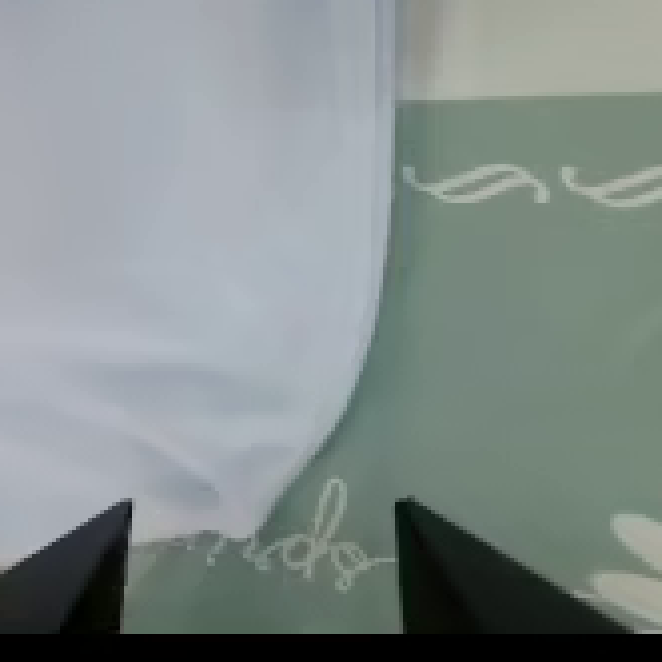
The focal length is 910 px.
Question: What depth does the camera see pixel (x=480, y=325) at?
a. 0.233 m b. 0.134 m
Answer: a

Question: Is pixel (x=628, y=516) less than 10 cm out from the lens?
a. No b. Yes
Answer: a

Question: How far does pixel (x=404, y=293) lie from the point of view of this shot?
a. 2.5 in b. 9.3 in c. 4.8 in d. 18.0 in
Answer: b

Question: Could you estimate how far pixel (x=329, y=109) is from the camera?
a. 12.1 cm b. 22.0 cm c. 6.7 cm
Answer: b

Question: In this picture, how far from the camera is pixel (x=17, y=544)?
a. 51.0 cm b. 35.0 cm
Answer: b

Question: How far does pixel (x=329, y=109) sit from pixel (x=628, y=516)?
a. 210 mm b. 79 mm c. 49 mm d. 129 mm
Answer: d

